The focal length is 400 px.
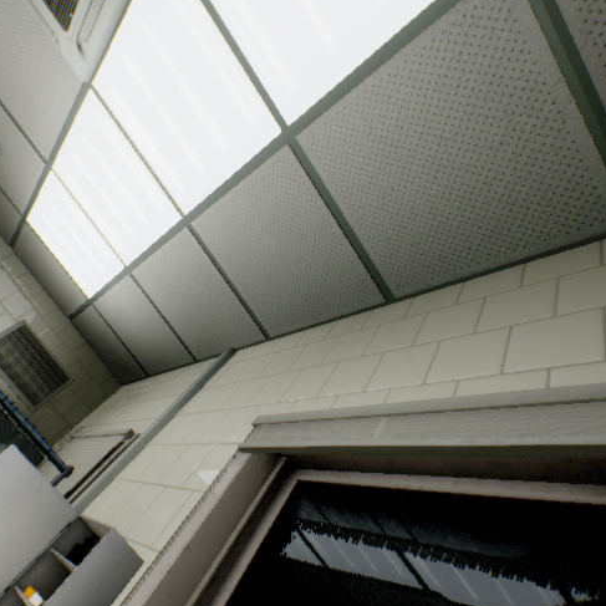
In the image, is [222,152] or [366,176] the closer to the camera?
[366,176]

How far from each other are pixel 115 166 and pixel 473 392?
2539 mm

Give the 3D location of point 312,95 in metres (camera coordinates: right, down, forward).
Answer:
(0.04, -0.90, 1.72)

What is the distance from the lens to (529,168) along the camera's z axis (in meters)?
1.51

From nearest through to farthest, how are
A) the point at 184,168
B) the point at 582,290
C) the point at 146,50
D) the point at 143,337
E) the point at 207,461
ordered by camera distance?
1. the point at 582,290
2. the point at 207,461
3. the point at 146,50
4. the point at 184,168
5. the point at 143,337

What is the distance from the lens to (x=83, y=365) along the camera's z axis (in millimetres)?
4413

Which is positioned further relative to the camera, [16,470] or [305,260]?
[305,260]

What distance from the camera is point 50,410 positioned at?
13.3ft

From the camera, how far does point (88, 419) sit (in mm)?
4093

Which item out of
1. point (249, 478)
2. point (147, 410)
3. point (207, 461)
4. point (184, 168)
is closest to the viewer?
point (249, 478)

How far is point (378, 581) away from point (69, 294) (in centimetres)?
408

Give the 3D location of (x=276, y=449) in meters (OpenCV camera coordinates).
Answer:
(-0.10, 0.52, 1.43)

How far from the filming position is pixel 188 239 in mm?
2628

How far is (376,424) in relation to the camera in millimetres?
1227

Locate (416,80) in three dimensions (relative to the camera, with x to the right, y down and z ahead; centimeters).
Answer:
(42, -84, 151)

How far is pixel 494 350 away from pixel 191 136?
1830mm

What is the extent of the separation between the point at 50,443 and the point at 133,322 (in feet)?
5.52

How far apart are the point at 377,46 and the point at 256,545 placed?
1.87 meters

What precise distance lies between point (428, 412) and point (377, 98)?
1.22m

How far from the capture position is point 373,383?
61.5 inches

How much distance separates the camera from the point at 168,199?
252 cm

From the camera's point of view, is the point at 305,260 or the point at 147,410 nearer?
the point at 305,260

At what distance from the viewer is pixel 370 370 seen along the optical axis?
1.67 m
